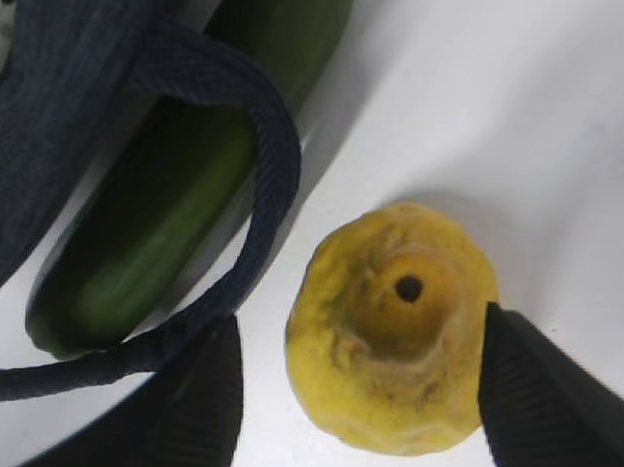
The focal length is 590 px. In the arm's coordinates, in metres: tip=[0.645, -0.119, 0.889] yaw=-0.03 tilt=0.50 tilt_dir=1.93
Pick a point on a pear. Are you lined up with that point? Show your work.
Pear: pixel (390, 326)
Spot straight below the gripper: (384, 333)
Gap right in the picture ≈ 0.002 m
Gap up in the picture ≈ 0.002 m
Picture right, in the arm's axes = (cos(yaw), sin(yaw)) = (cos(-0.03), sin(-0.03)) = (1.000, -0.030)
Picture up, in the arm's axes = (-sin(yaw), cos(yaw)) = (0.030, 1.000)
Move = gap right · picture right + gap up · picture up = 0.002 · (1.000, -0.030) + 0.002 · (0.030, 1.000) = (0.002, 0.002) m
Target = tip + move = (0.645, -0.119) + (0.002, 0.002) = (0.647, -0.117) m
Distance to move = √(0.002² + 0.002²) = 0.003 m
Lined up (within 0.02 m)? 0.003 < 0.02, so yes
